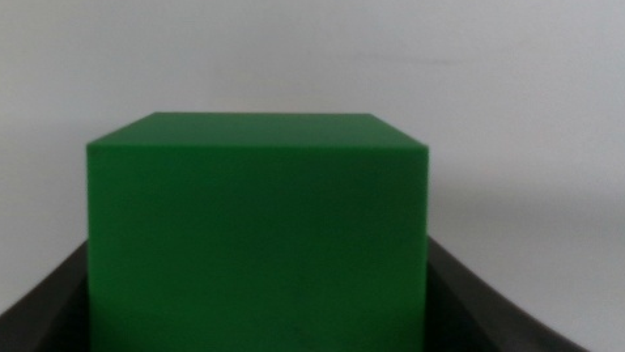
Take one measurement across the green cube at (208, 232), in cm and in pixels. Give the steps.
Real size: about 5.4 cm
Edge pixels: (89, 232), (425, 232)
Size in pixels = 425 - 89 = 336 px
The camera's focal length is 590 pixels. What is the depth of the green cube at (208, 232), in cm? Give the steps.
Distance = focal length * real size / size in pixels = 590 * 5.4 / 336 = 9.5 cm
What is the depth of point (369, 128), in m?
0.120
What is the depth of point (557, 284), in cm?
18.6
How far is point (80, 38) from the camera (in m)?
0.191
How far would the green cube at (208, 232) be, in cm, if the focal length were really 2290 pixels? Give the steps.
Distance = focal length * real size / size in pixels = 2290 * 5.4 / 336 = 36.8 cm
